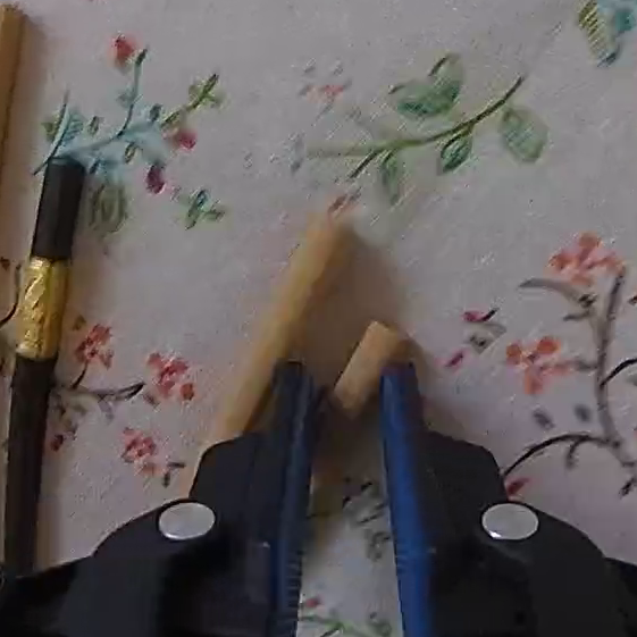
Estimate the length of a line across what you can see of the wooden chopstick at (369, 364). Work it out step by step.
True span ≈ 1.9 cm
Endpoints: (339, 411), (394, 328)
Span in pixels = √((394 - 339)² + (411 - 328)²) = 100 px
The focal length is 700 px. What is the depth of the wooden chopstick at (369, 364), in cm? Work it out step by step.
Depth = focal length · true span / span in pixels = 700 · 1.9 / 100 = 13.3 cm
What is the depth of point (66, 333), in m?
0.136
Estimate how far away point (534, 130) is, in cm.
12.3
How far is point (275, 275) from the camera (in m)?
0.129
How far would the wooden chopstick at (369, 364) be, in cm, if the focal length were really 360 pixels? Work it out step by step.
Depth = focal length · true span / span in pixels = 360 · 1.9 / 100 = 6.8 cm
